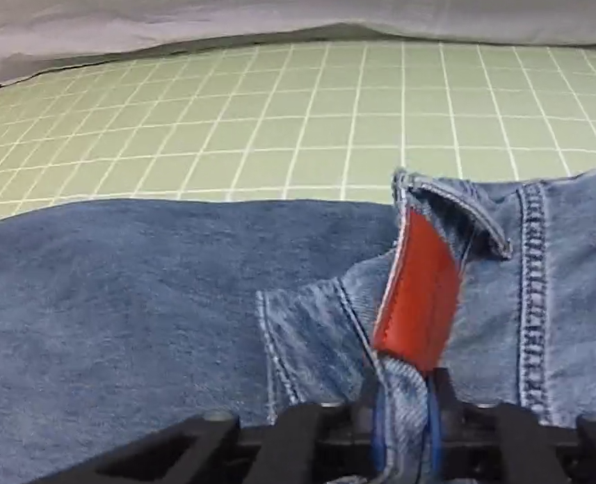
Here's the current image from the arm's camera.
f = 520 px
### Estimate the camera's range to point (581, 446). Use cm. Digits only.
7.2

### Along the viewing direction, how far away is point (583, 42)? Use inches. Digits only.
18.2

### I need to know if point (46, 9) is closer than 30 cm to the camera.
no

